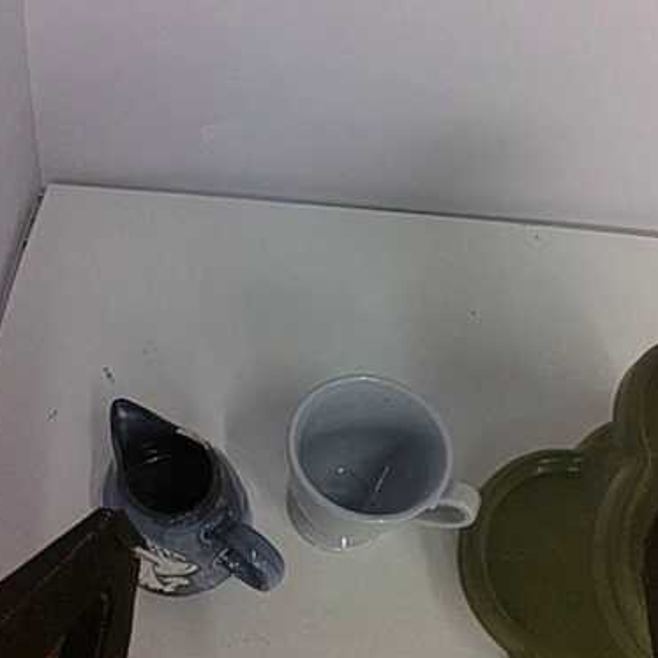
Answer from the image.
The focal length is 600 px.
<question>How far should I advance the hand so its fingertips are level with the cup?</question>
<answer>19.9 centimetres</answer>
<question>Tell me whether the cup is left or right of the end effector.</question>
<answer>left</answer>
